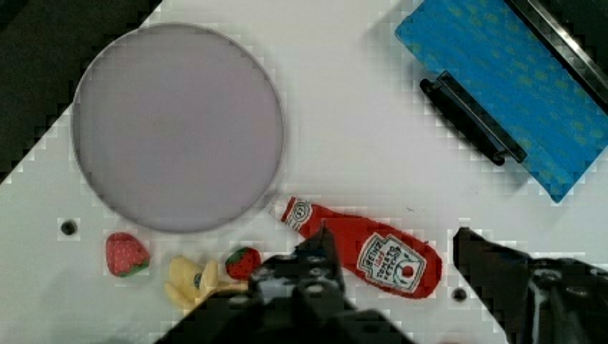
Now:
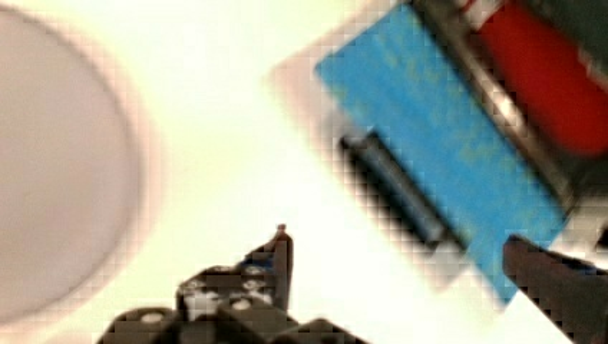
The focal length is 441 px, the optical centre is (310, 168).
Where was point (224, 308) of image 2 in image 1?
on the gripper
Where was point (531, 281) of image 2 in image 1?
on the gripper
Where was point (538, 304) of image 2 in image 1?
on the gripper
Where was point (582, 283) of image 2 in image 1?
on the gripper
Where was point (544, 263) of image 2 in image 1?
on the gripper
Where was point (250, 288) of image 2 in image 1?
on the gripper
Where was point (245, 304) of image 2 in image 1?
on the gripper
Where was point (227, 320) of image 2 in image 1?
on the gripper
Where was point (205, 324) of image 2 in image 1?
on the gripper
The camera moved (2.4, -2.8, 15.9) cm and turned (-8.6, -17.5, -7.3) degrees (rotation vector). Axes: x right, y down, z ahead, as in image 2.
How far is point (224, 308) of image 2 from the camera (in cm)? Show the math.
Match in image 1: it moves with the camera, so can't triangulate
Estimated depth ≈ 10.1 cm
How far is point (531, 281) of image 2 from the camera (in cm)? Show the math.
Match in image 1: it moves with the camera, so can't triangulate
Estimated depth ≈ 15.1 cm
